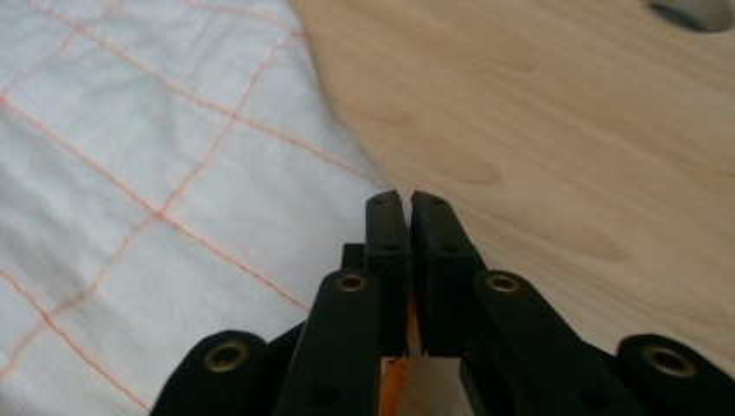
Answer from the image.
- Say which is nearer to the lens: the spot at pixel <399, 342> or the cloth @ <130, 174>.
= spot at pixel <399, 342>
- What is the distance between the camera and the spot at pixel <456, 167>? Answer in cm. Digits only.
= 14.7
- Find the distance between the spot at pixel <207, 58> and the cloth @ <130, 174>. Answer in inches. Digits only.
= 2.6
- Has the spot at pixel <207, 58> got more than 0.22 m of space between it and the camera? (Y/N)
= N.
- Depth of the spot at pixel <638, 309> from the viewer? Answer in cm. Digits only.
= 12.3
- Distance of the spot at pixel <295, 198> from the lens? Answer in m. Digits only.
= 0.137
